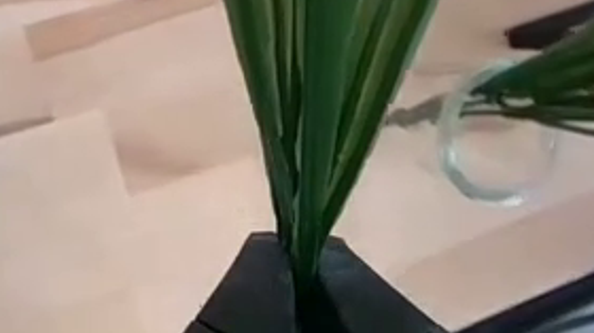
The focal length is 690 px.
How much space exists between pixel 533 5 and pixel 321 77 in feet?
1.069

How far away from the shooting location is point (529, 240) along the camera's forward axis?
16.27 inches

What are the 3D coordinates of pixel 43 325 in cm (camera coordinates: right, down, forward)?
(-11.9, 7.4, 31.3)

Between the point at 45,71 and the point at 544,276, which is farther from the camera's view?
the point at 544,276

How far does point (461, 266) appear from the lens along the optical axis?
0.398m

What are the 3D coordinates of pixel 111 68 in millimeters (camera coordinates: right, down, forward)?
(-85, -45, 307)

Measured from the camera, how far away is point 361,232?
37.0cm

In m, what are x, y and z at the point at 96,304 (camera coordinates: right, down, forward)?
(-0.096, 0.066, 0.321)

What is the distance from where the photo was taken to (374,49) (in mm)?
96

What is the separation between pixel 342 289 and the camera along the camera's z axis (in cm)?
8.6

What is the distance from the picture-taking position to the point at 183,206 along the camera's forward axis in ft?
1.087

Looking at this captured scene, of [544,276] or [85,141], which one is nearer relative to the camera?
[85,141]

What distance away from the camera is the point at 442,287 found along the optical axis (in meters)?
0.396

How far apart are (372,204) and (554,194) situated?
11.9 cm

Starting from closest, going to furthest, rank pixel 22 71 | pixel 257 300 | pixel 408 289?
pixel 257 300 → pixel 22 71 → pixel 408 289

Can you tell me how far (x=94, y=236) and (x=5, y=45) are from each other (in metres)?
0.096

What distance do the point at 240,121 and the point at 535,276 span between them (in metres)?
0.208

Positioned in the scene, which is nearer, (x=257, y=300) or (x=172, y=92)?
(x=257, y=300)

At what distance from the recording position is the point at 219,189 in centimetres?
33.6

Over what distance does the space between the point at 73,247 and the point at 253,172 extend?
0.307 ft

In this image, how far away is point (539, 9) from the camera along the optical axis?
1.269 ft

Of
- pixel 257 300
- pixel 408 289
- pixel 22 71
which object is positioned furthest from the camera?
pixel 408 289

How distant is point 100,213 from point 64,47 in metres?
0.078
